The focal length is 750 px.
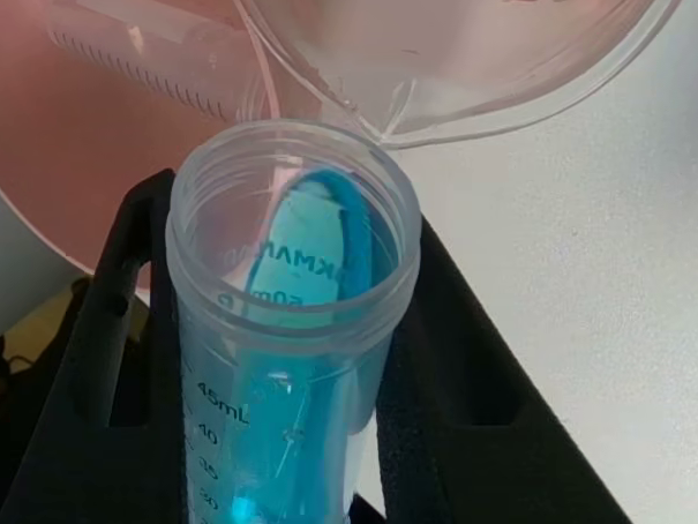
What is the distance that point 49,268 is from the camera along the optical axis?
712mm

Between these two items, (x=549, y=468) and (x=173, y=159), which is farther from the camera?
(x=173, y=159)

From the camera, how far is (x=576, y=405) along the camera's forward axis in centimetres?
30.2

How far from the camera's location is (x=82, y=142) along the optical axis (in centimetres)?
28.4

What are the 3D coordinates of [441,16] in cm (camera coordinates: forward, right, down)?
(24.0, 2.8, -7.7)

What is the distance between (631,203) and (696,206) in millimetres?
17

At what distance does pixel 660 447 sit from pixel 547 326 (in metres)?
0.058

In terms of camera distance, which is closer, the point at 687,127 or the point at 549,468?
the point at 549,468

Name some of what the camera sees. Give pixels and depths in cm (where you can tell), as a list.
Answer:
- blue test tube [282, 366]
- container [456, 44]: 24.3 cm
- empty tube [156, 49]: 23.1 cm

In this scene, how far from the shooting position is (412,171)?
27.8 cm

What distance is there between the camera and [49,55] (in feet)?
0.898

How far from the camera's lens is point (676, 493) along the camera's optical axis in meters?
0.301

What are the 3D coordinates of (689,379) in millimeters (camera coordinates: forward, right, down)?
(273, 110, 38)

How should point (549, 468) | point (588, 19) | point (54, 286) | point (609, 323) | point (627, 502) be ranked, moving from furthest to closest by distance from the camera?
point (54, 286)
point (627, 502)
point (609, 323)
point (588, 19)
point (549, 468)

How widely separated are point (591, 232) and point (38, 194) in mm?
197

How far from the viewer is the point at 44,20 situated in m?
0.265

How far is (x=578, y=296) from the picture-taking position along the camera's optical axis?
0.902 ft

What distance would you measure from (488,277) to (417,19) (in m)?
0.099
